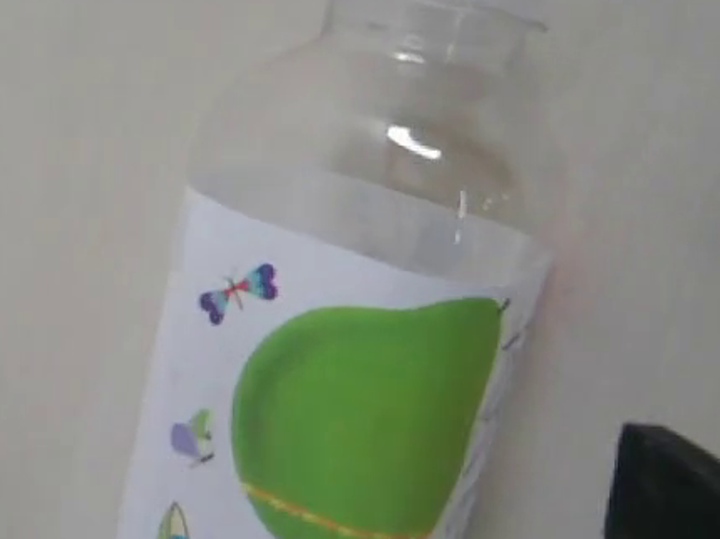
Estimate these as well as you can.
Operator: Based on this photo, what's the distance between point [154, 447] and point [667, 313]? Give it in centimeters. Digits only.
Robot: 10.2
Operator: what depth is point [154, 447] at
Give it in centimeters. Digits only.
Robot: 14.8
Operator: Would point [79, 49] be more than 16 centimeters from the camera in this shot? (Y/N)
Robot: Y
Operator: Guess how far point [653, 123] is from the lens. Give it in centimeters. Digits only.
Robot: 16.3
